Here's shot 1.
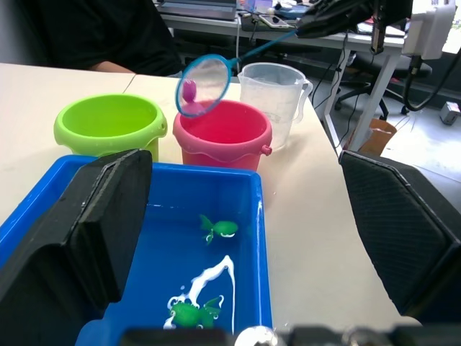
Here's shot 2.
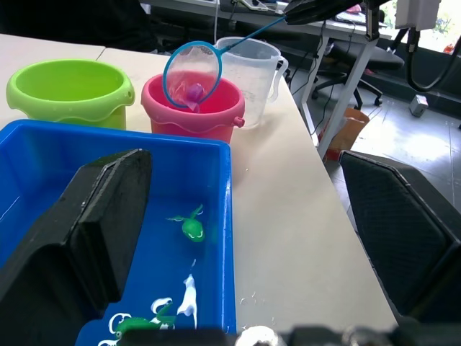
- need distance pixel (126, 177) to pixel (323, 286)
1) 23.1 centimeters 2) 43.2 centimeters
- 1
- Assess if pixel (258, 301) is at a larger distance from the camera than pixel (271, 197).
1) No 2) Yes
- 1
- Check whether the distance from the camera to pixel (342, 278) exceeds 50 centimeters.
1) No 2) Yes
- 1
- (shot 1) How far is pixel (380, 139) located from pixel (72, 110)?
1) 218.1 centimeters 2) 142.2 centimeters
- 2
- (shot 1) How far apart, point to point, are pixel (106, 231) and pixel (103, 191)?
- 0.9 centimeters
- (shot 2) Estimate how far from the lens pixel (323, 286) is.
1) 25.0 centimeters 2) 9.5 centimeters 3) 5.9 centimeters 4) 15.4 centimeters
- 1
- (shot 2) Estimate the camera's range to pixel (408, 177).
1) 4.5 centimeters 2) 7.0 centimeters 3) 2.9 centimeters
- 2
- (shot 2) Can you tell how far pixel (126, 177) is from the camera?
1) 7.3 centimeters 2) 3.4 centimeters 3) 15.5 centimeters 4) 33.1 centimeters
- 1
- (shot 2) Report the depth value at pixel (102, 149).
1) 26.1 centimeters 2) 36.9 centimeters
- 1
